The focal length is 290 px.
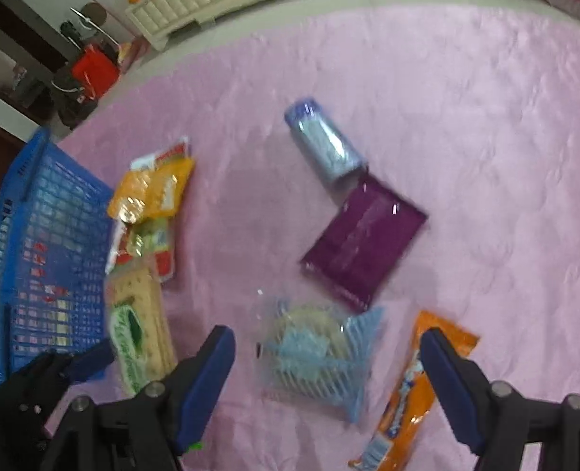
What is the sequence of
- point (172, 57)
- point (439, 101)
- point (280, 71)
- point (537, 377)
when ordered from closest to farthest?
point (537, 377)
point (439, 101)
point (280, 71)
point (172, 57)

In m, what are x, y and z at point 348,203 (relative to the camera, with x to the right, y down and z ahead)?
(0.036, -0.020, 0.174)

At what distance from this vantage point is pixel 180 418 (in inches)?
2.53

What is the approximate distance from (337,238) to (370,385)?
8.9 centimetres

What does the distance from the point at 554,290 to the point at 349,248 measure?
0.439 feet

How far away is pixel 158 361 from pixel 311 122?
177mm

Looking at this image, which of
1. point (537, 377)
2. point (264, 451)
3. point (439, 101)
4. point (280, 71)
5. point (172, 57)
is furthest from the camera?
point (172, 57)

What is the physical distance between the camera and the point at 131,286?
15.4cm

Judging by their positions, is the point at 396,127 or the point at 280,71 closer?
the point at 396,127

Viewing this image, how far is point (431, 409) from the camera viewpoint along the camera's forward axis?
12.7 centimetres

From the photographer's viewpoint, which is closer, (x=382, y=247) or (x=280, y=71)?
(x=382, y=247)

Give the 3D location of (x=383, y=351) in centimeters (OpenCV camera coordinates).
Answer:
(5.1, 6.5, 14.8)

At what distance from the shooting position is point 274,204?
20.1cm

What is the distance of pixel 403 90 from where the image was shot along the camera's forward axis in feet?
0.632

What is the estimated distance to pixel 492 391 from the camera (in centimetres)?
6.0

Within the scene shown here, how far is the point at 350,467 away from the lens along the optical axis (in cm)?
13.1

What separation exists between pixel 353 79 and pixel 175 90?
0.214 m

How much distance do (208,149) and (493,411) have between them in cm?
26.0

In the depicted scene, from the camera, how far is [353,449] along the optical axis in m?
0.135

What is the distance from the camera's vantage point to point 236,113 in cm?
24.4

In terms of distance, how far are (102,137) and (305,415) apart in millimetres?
427

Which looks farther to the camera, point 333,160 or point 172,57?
point 172,57

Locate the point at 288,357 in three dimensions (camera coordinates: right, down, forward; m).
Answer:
(-0.002, 0.065, 0.145)
